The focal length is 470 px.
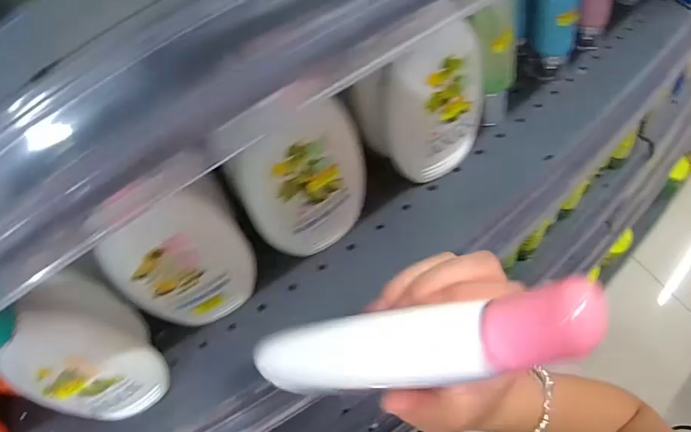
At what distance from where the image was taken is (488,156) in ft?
1.139

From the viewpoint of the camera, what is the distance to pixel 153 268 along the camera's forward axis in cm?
23.2

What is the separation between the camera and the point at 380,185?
0.329 metres

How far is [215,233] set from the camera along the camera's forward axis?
25.6cm

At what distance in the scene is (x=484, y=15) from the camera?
0.895 ft

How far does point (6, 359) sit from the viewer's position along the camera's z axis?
0.175 metres

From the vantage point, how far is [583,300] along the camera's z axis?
0.397ft
